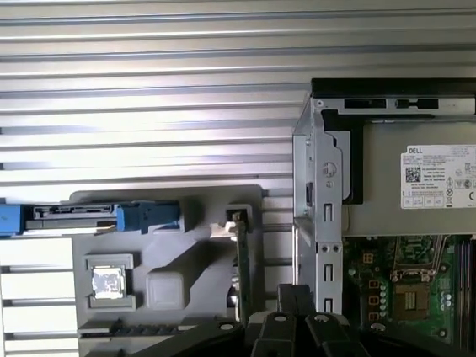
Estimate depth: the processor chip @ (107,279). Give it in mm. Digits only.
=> 362
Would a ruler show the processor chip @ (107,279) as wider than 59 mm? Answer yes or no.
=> No
